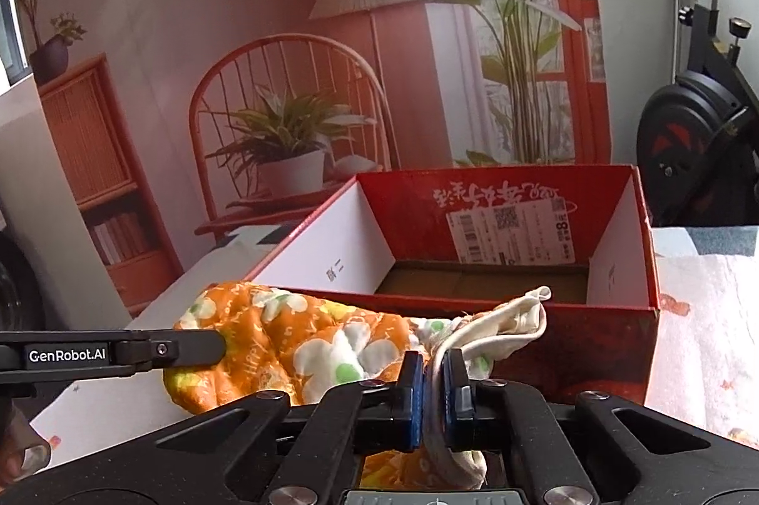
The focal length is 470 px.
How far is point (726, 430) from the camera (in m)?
0.288
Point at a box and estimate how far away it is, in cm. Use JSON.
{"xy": [452, 242], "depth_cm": 52.9}
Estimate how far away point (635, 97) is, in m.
1.326
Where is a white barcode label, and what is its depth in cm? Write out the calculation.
Position in the image: (524, 234)
Opposite edges: (455, 244), (570, 229)
Span in pixels = sqrt((570 - 455)^2 + (244 - 229)^2) = 116 px
Actual span: about 12.9 cm
Depth = focal length * actual span / span in pixels = 470 * 12.9 / 116 = 52.3 cm
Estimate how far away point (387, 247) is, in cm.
56.2
